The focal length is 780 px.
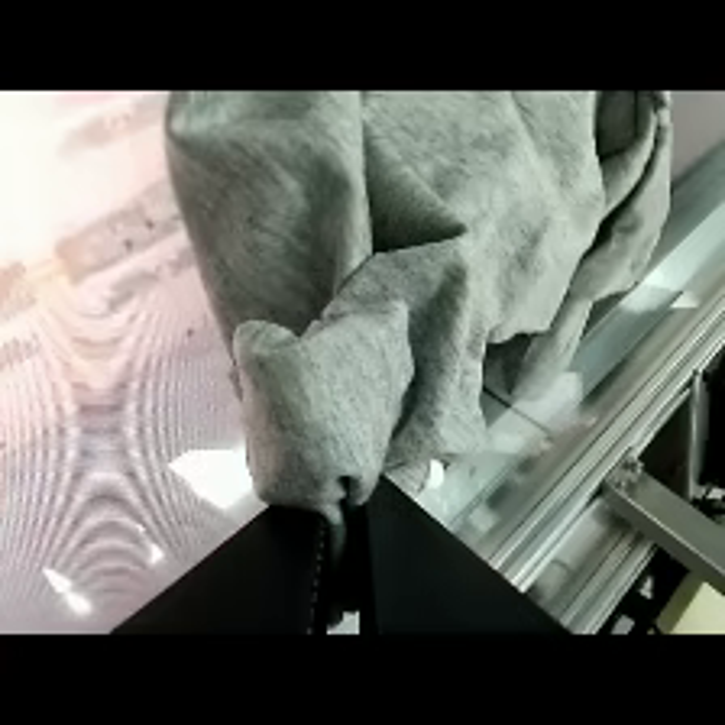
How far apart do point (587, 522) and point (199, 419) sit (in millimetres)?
317

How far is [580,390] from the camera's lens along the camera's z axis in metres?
0.442

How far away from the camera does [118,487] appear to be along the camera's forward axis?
235 millimetres

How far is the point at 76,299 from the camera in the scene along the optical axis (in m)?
0.206

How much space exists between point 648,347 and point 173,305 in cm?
36.1

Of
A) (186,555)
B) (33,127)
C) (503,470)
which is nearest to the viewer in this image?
(33,127)

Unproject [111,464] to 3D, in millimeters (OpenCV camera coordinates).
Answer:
(-67, 26, 230)

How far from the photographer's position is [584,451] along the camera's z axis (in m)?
0.470

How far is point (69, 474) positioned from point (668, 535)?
1.115 feet

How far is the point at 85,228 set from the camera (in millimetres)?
202

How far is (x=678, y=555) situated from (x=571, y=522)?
0.196 feet

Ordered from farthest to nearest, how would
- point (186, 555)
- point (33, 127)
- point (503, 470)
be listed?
point (503, 470)
point (186, 555)
point (33, 127)

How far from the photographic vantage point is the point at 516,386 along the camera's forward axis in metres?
0.383

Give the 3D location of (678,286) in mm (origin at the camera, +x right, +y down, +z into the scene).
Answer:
(218, -57, 498)

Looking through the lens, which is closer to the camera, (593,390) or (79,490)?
(79,490)

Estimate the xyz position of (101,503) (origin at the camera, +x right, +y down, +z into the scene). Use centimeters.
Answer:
(-7.0, 3.8, 23.2)

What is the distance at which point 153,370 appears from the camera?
231 millimetres

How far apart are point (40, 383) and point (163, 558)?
3.14 inches

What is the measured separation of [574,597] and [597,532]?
0.169 feet

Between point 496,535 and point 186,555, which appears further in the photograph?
point 496,535

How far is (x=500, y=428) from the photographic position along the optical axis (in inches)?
15.41

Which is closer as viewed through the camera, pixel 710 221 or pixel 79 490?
pixel 79 490

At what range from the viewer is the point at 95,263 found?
8.15 inches
